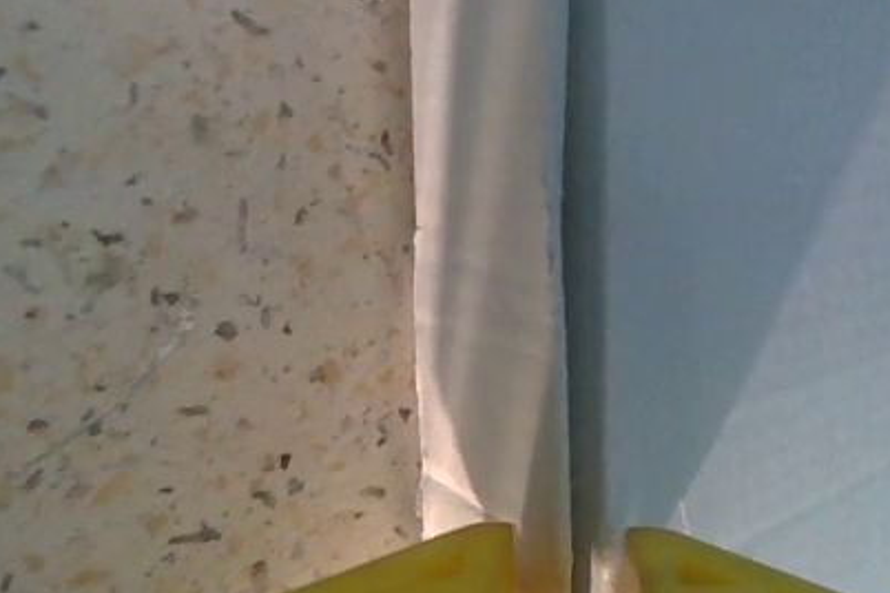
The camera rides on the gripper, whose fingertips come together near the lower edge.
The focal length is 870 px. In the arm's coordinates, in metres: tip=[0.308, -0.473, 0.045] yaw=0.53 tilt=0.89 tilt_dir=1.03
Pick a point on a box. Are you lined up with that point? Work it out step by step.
Box: pixel (824, 215)
Going straight down, the gripper lands at: (569, 574)
Error right in the picture ~ 0.046 m
Error up in the picture ~ 0.038 m
Picture right, in the arm's axes = (cos(yaw), sin(yaw)) = (cos(0.53), sin(0.53)) = (0.863, 0.506)
Picture up, in the arm's axes = (-sin(yaw), cos(yaw)) = (-0.506, 0.863)
Move = error right * picture right + error up * picture up = 0.046 * (0.863, 0.506) + 0.038 * (-0.506, 0.863) = (0.020, 0.056) m
New position = tip + move = (0.308, -0.473) + (0.020, 0.056) = (0.328, -0.417) m
Distance to move = sqrt(0.020**2 + 0.056**2) = 0.059 m
Lined up (within 0.02 m)? 0.059 >= 0.02, so no
